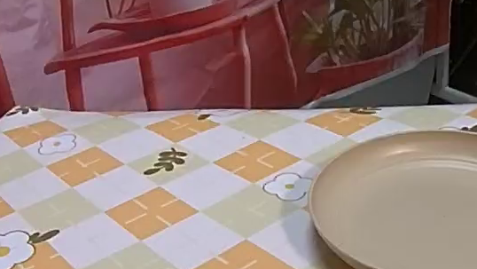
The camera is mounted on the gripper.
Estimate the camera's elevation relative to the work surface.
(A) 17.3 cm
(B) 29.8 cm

(B) 29.8 cm

